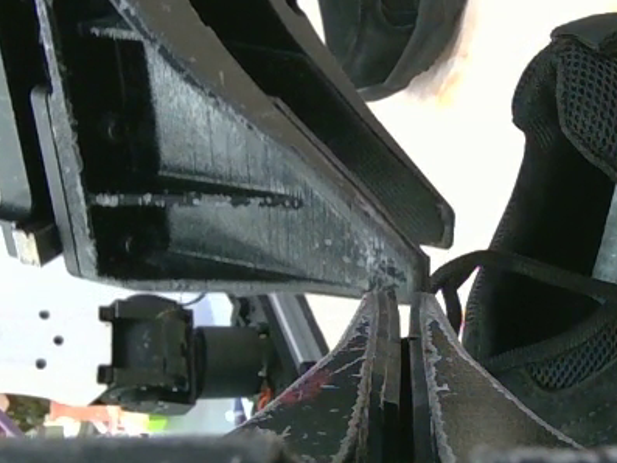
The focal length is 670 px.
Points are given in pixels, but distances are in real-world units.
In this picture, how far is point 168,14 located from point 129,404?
43.7 centimetres

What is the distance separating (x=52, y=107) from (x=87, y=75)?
11 mm

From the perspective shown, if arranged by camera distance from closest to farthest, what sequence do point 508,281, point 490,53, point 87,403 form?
1. point 508,281
2. point 490,53
3. point 87,403

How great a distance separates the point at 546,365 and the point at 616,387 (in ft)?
0.060

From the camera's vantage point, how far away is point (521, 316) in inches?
7.74

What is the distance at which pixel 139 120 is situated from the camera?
16.6 cm

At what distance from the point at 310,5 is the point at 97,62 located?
492 millimetres

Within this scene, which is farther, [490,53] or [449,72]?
[449,72]

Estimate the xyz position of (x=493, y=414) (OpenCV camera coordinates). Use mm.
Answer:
(23, 22, 80)

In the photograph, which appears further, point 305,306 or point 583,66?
point 305,306

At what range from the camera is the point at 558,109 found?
0.147m

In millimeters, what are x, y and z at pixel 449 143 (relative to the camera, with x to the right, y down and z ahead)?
(84, -52, 390)

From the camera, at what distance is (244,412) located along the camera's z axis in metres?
0.638

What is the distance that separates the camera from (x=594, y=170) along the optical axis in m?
0.199

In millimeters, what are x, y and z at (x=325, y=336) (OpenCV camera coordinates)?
(15, 82, 534)

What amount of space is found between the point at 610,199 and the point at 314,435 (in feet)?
0.555

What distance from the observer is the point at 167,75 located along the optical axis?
0.157 metres

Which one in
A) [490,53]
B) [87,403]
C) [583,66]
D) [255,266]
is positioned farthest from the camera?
[87,403]

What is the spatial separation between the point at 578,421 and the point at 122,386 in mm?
419

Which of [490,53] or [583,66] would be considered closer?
[583,66]

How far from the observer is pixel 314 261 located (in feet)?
0.540

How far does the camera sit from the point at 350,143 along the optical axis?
184mm

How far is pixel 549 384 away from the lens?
169mm
